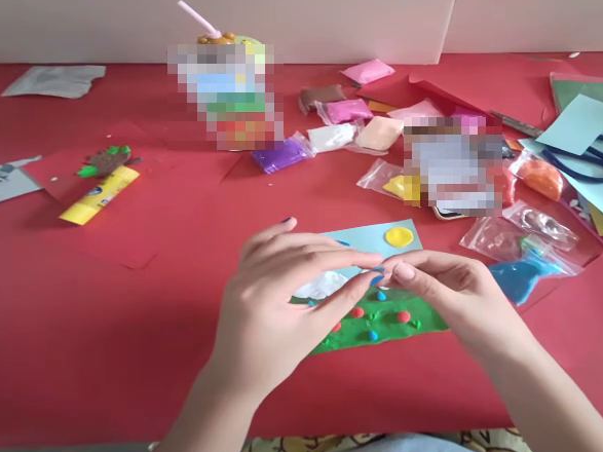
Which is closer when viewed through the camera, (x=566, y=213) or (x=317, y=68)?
(x=566, y=213)

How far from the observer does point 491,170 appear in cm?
34.4

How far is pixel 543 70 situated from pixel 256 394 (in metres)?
0.630

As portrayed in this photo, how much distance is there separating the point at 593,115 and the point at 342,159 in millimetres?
358

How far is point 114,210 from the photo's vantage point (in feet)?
1.506

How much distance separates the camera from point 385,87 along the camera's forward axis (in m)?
0.461

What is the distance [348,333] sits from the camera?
336 mm

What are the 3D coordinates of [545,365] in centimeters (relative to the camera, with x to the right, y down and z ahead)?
(15.7, 12.0, 20.8)

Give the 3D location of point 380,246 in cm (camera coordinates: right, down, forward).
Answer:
(8.7, 3.1, 36.5)

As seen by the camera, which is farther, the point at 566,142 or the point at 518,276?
the point at 566,142

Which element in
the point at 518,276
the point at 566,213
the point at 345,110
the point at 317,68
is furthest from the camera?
the point at 317,68

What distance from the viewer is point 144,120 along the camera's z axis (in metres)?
0.524

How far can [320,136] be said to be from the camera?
16.95 inches

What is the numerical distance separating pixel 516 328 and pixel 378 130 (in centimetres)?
32.6

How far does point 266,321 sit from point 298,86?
0.454m

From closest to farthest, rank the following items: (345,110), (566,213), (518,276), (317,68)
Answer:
(518,276) < (566,213) < (345,110) < (317,68)

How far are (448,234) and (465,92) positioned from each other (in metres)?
0.299

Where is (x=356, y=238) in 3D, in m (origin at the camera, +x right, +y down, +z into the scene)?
(0.063, 0.018, 0.372)

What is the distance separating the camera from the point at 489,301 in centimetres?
21.5

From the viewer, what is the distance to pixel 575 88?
384mm

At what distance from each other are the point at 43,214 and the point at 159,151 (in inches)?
6.18

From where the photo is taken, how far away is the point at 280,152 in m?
0.424
